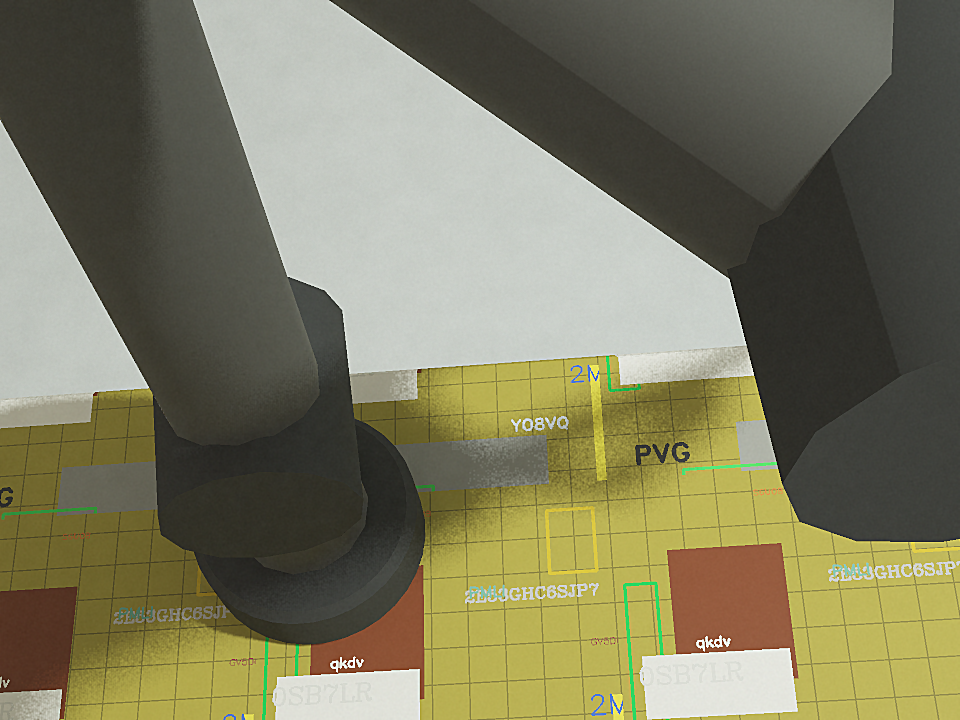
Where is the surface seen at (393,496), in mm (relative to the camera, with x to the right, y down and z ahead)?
(-37, 58, 663)

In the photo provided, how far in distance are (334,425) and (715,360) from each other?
226 mm

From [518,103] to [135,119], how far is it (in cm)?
17.2

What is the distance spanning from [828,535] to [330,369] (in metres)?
0.24

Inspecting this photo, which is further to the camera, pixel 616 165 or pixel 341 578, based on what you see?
pixel 341 578

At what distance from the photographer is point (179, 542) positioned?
0.58 meters

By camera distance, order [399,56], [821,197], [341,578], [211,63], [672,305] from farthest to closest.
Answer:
[399,56], [672,305], [341,578], [211,63], [821,197]

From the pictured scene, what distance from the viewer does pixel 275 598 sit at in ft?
2.12

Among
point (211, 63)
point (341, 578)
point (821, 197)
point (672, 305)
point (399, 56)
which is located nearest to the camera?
point (821, 197)

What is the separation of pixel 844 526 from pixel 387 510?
424 mm

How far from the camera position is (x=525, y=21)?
23.0 centimetres

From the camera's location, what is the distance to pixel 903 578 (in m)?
0.66

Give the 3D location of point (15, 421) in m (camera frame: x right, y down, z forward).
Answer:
(-0.222, 0.029, 0.740)

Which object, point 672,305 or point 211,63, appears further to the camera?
point 672,305

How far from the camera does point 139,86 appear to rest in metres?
0.38

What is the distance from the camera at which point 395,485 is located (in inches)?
26.19

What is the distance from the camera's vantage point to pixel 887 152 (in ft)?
0.71

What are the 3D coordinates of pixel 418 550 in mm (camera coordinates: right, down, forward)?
(-27, 83, 673)

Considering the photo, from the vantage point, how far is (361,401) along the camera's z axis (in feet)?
2.38

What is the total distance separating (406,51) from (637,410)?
468mm

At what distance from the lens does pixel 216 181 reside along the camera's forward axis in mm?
427

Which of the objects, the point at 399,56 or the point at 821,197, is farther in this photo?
the point at 399,56

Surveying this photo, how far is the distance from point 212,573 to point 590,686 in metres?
0.17
